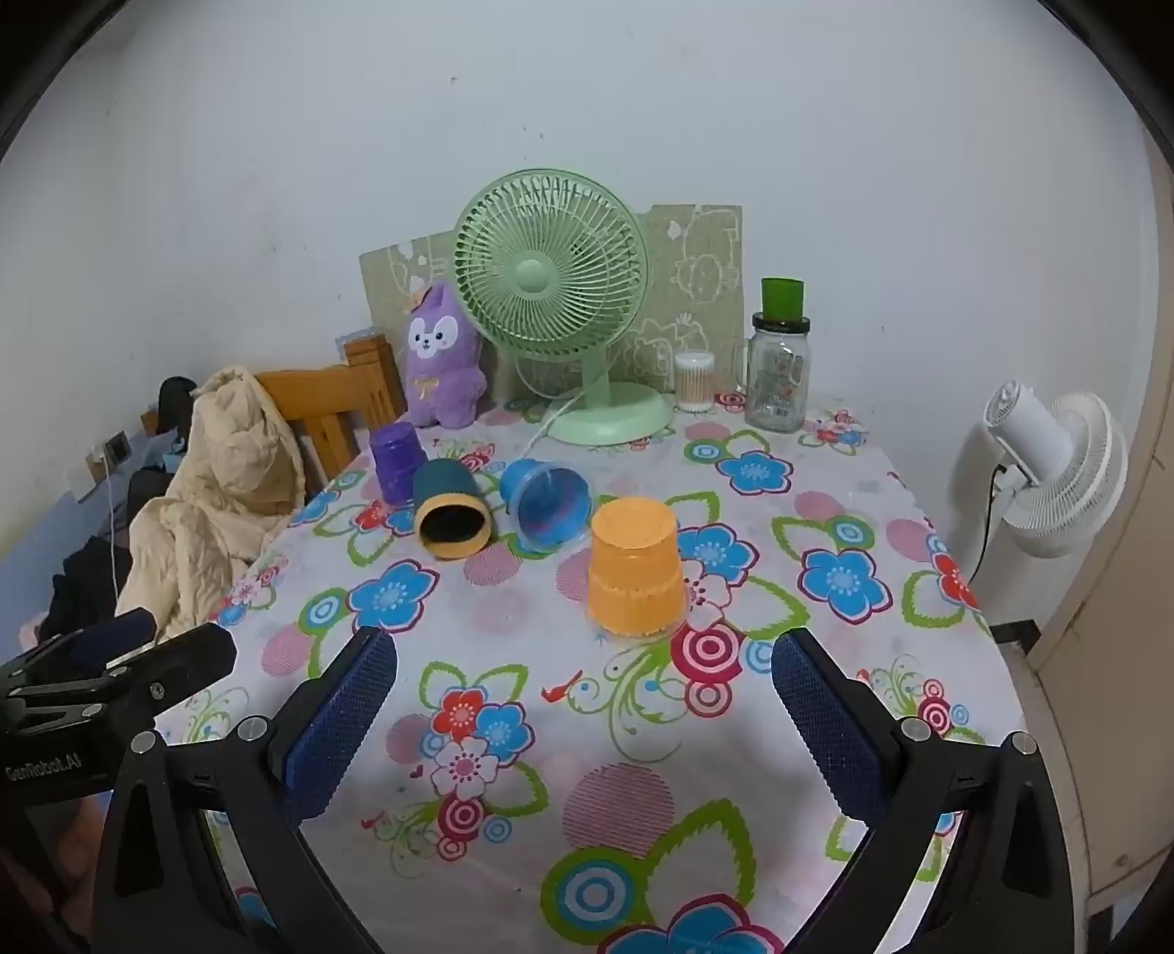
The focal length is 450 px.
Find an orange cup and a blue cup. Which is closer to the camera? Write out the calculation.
Orange cup: at (633, 574), depth ~ 26.8 cm
Blue cup: at (548, 498), depth ~ 42.8 cm
Comparison: 26.8 < 42.8
Closer: orange cup
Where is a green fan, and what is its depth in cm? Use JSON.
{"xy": [548, 253], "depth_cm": 39.0}
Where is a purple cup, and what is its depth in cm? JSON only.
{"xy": [397, 452], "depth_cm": 44.5}
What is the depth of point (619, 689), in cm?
26.5
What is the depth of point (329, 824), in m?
0.19
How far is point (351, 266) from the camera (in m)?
0.62
